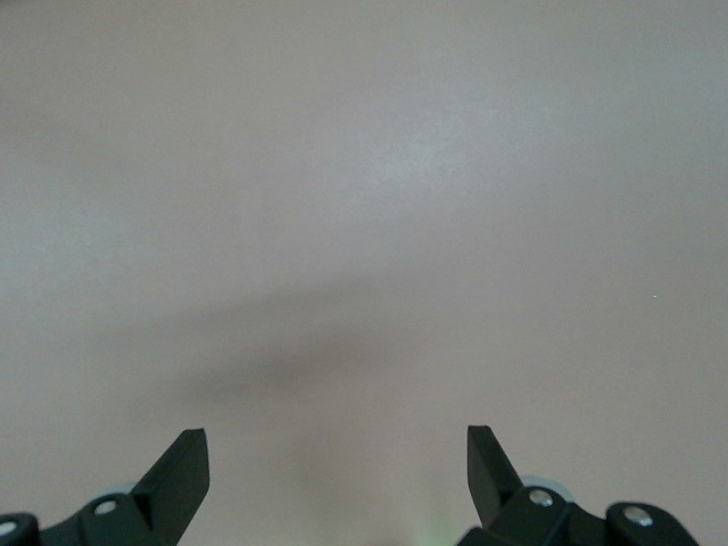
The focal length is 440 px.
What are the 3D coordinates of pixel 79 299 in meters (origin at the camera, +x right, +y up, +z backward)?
(-0.426, -0.037, -0.646)

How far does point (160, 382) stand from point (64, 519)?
28.1cm

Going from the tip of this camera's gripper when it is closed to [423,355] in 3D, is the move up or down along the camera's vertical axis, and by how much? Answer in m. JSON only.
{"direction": "down", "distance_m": 0.060}

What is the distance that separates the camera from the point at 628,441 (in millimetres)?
665

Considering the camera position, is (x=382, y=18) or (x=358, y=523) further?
(x=358, y=523)

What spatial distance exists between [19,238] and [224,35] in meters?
0.416

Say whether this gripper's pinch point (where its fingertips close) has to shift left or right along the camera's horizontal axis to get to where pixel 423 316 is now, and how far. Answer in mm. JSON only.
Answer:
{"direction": "right", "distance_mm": 94}

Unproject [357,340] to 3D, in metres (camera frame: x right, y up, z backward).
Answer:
(-0.014, -0.097, -0.650)

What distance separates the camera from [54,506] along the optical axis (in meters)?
0.690

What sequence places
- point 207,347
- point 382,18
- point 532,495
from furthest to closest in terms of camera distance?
1. point 207,347
2. point 382,18
3. point 532,495

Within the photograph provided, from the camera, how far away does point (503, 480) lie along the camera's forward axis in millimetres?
116

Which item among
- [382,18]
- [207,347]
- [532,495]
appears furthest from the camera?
[207,347]

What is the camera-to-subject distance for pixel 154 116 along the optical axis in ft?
2.003

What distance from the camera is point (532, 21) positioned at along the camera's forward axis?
1.928 ft

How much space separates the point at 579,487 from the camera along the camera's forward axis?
675 mm

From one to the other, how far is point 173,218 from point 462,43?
1.544ft

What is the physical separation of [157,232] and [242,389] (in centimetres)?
26.2

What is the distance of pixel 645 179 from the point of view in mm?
614

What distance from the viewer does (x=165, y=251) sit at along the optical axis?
2.084 feet

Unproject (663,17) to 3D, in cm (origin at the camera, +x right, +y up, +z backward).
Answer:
(39.8, 34.5, -58.5)

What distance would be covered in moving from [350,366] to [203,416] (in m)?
0.239

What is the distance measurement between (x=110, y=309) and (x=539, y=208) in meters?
0.641

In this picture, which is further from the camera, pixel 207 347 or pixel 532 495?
pixel 207 347

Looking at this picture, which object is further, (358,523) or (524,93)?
(358,523)

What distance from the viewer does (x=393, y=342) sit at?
2.132 feet

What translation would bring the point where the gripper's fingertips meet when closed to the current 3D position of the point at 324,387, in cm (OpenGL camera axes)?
(-5.2, -10.9, -49.6)

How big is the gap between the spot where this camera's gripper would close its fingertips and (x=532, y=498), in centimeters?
7.7
